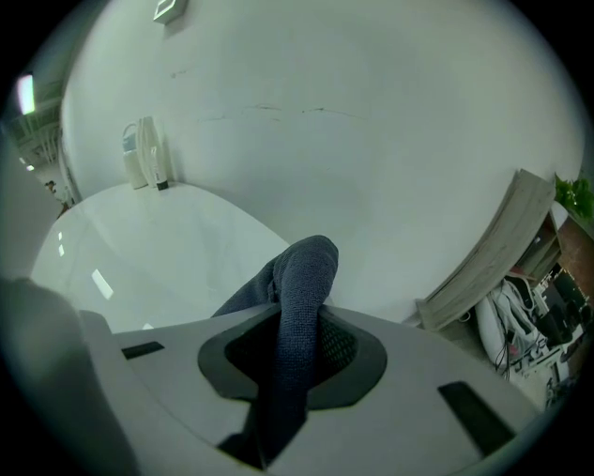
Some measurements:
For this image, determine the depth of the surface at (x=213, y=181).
The camera sees the surface at (x=213, y=181) at a depth of 33.8 cm.
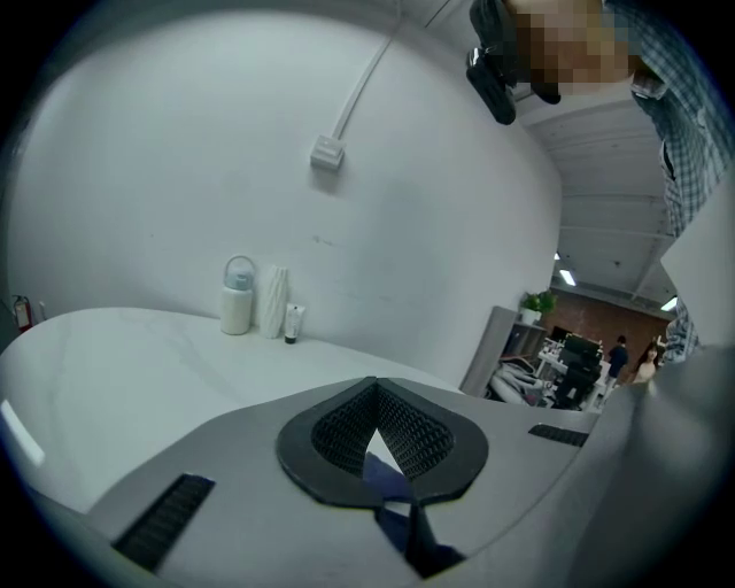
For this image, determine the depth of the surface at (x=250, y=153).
The camera sees the surface at (x=250, y=153) at a depth of 36.9 cm.
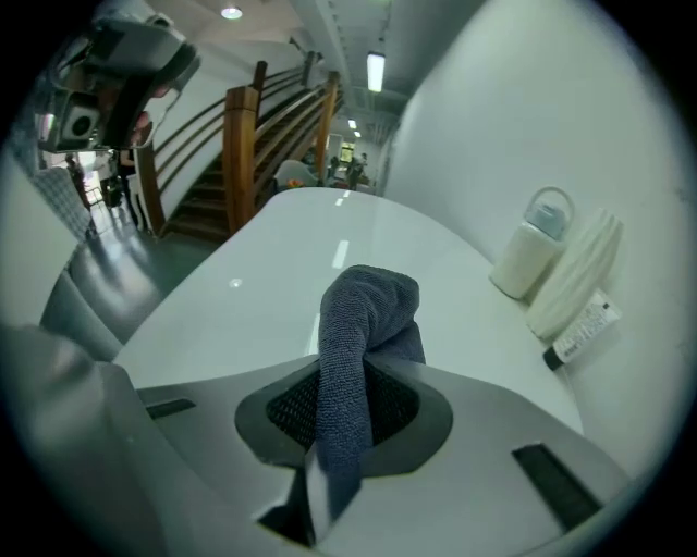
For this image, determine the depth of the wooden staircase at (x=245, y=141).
The camera sees the wooden staircase at (x=245, y=141) at a depth of 79.1 cm.
